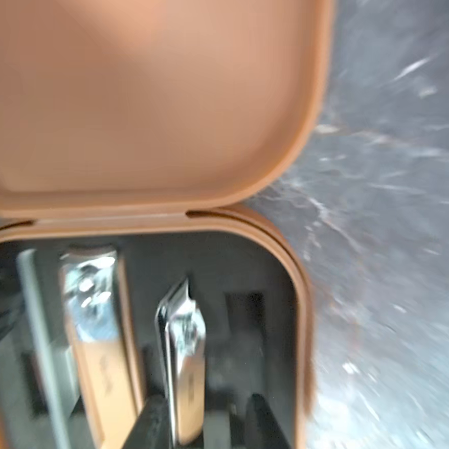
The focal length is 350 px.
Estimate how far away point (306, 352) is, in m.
0.12
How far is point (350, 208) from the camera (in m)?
0.11
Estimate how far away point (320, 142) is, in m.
0.10
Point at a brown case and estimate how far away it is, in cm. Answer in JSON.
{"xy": [88, 79], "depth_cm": 9.9}
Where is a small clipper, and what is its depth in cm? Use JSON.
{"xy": [180, 322], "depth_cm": 11.6}
